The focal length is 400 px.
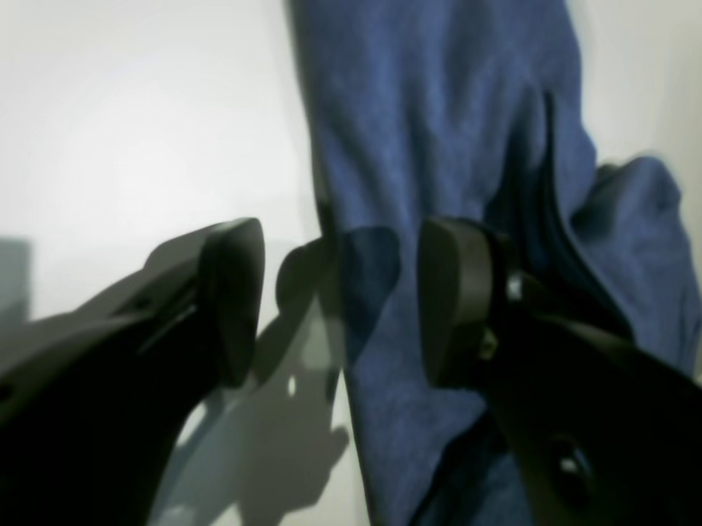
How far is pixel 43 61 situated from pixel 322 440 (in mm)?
134

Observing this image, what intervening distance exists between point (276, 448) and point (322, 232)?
7.3 centimetres

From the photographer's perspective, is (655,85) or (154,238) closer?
(154,238)

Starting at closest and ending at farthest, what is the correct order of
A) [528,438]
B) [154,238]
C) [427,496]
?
[528,438]
[154,238]
[427,496]

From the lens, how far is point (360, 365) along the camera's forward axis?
140mm

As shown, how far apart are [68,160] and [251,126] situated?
0.157 ft

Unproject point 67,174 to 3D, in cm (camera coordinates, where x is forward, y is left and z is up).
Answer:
(9.6, 6.8, 2.1)

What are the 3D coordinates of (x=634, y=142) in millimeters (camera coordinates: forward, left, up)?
(251, -182, 78)

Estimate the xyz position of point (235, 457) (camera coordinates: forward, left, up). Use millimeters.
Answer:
(122, 36, -60)

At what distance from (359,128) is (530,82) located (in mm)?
97

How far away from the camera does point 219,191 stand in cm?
11.5

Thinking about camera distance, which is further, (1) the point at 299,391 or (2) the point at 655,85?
(2) the point at 655,85

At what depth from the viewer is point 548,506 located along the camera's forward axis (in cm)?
7.1

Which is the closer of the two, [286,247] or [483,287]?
[483,287]

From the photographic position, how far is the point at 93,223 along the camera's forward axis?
0.323ft

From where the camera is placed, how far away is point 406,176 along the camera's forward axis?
0.139 m

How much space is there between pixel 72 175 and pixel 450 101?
5.16 inches

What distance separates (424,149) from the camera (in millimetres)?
144

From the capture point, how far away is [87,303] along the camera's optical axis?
0.100 m

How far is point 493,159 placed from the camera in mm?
170

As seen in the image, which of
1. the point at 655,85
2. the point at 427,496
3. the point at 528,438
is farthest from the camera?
the point at 655,85

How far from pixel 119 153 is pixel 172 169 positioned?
0.013 meters

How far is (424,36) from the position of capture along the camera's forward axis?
15.0cm
